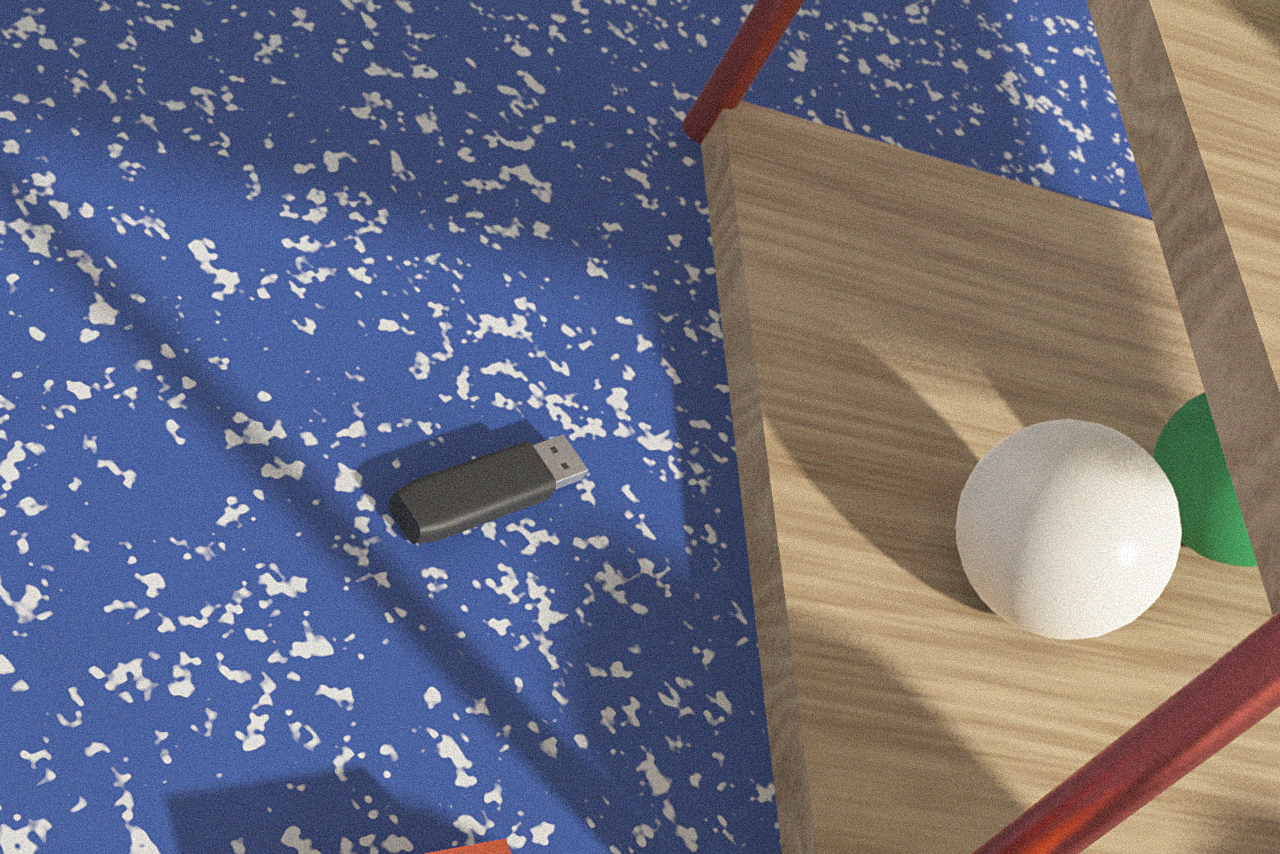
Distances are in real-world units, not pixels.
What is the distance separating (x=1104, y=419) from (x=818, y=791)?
182 mm

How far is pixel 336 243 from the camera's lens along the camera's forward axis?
0.516 meters

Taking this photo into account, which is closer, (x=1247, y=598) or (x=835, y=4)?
(x=1247, y=598)

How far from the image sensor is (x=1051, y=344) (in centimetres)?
59.1

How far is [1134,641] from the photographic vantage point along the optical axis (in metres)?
0.530

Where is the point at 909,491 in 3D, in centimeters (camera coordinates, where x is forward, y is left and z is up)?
(52.7, -7.3, -1.8)

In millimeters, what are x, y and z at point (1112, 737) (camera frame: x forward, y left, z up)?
(505, -123, -81)

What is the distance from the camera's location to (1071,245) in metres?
0.626

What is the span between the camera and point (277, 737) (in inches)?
16.65

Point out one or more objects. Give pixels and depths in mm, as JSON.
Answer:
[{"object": "ball", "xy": [1068, 529], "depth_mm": 474}]

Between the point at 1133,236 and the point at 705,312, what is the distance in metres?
0.171

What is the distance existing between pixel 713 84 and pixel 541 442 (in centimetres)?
15.1

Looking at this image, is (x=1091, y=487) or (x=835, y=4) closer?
(x=1091, y=487)

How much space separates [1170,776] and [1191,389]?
0.294 m

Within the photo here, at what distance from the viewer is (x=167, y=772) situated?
407 millimetres

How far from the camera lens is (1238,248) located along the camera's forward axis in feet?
1.148

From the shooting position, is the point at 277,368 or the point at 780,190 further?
the point at 780,190

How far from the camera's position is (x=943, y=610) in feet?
1.661
